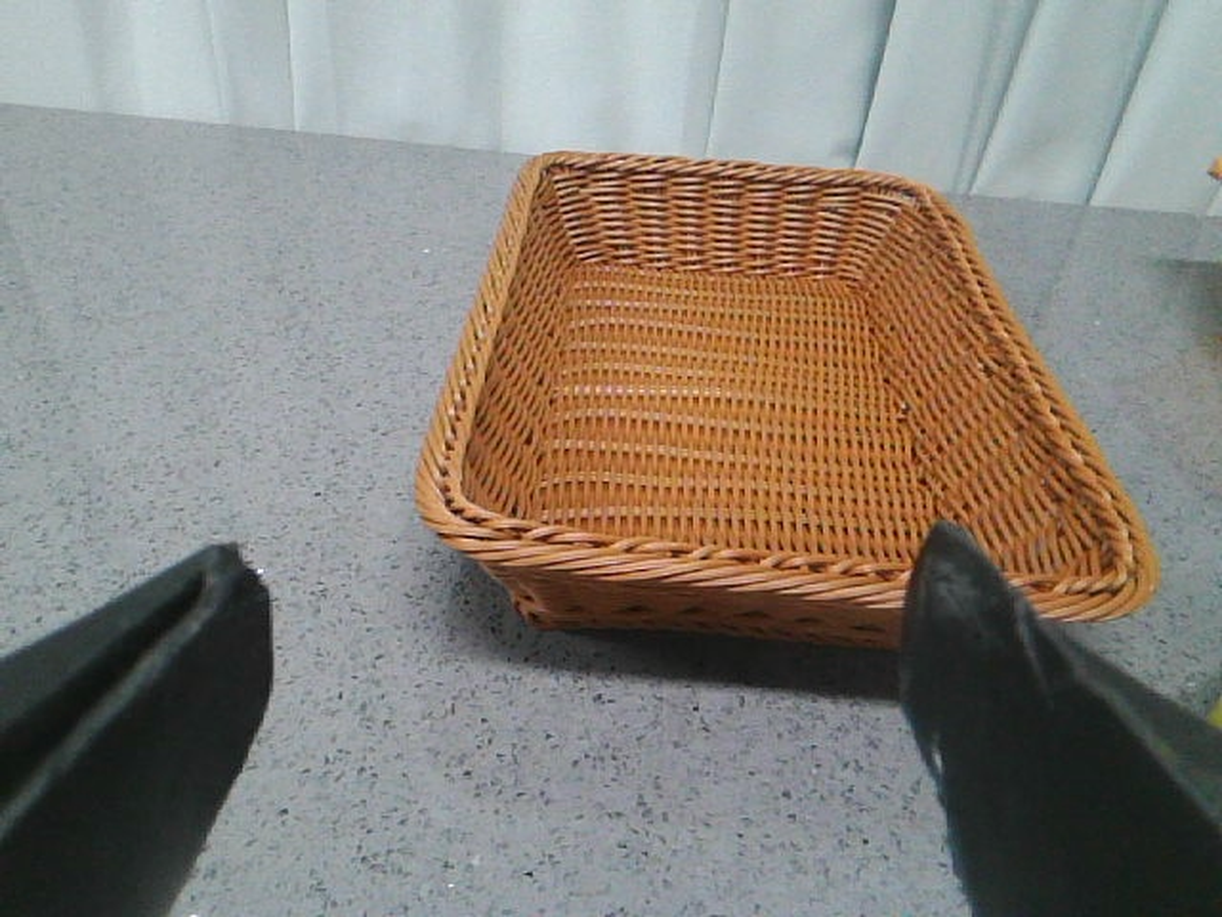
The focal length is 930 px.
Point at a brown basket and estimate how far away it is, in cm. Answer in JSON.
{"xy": [732, 373], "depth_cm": 47.0}
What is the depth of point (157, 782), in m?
0.081
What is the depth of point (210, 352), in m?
0.468
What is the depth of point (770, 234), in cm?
55.4
